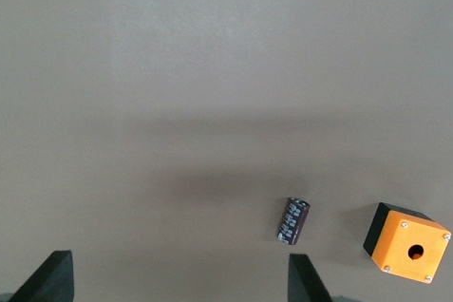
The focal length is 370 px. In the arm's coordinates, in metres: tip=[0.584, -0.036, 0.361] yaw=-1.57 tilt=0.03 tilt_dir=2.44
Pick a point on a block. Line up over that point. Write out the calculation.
Block: at (405, 241)
Where the gripper would land: (203, 134)
Error right in the image ~ 0.269 m
Error up in the image ~ -0.138 m
Image right, in the arm's axes = (cos(yaw), sin(yaw)) = (cos(-1.57), sin(-1.57)) = (0.001, -1.000)
Image up, in the arm's axes = (-sin(yaw), cos(yaw)) = (1.000, 0.001)
Move = error right * image right + error up * image up = 0.269 * (0.001, -1.000) + (-0.138) * (1.000, 0.001) = (-0.138, -0.269) m
Goal = tip + move = (0.584, -0.036) + (-0.138, -0.269) = (0.446, -0.305) m
Distance to move = sqrt((-0.138)**2 + (-0.269)**2) = 0.302 m
Lined up before the move (within 0.02 m)? 0.302 >= 0.02, so no
